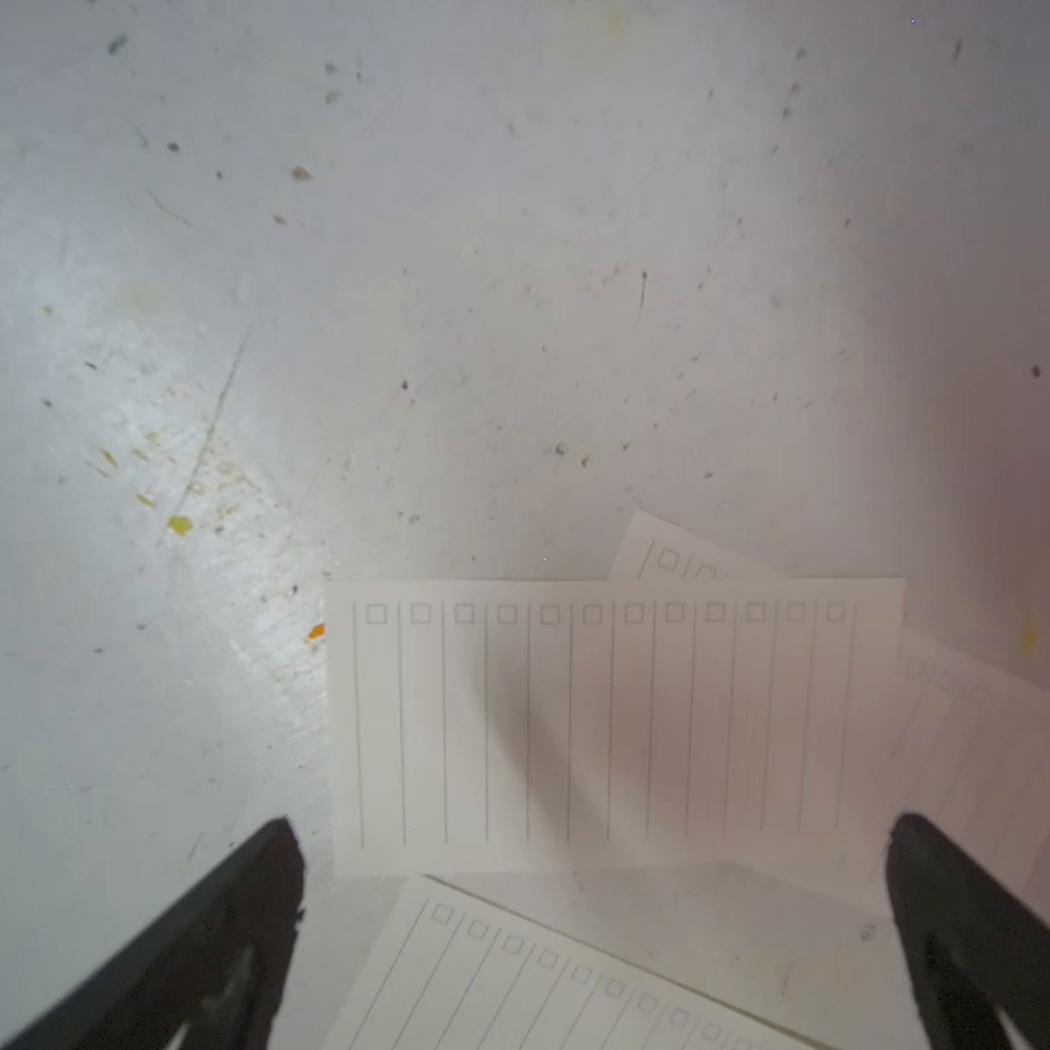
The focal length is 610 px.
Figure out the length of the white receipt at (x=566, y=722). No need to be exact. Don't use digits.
Five inches.

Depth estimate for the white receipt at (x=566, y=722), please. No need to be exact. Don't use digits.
Six inches.

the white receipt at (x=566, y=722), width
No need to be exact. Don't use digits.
Three inches.

